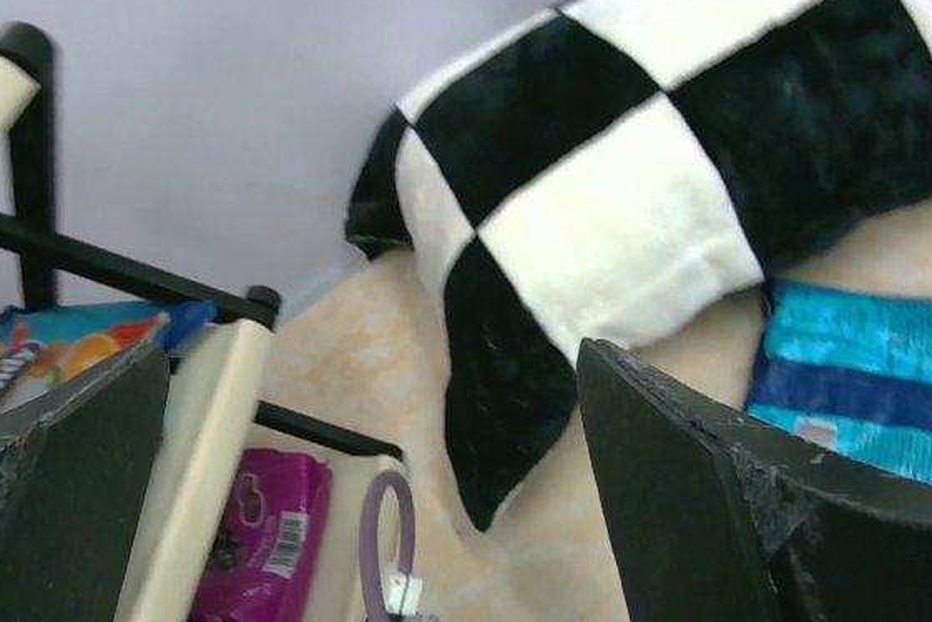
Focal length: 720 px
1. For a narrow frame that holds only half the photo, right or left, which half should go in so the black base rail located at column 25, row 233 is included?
left
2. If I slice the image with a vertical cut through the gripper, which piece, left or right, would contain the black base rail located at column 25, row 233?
left
